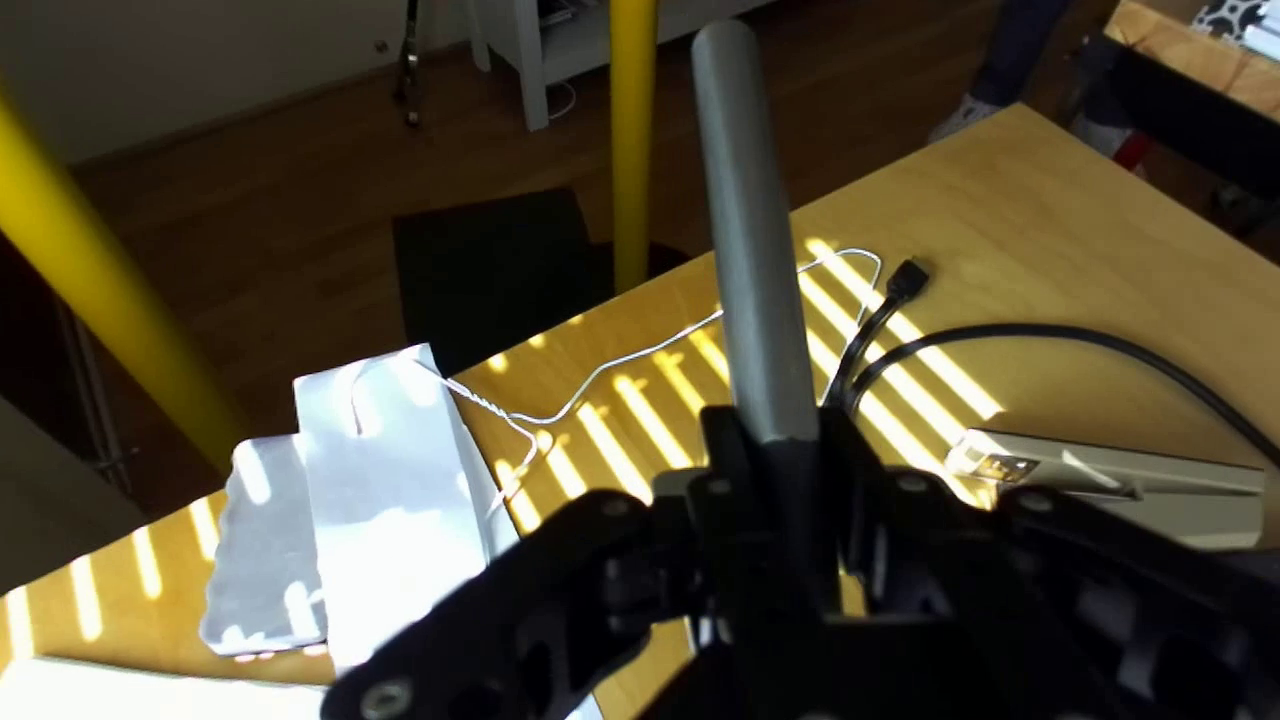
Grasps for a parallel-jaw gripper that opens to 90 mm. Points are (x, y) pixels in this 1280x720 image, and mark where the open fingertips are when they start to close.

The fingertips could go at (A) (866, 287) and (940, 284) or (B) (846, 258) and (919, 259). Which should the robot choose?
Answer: A

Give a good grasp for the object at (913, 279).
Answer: [[860, 304], [900, 329]]

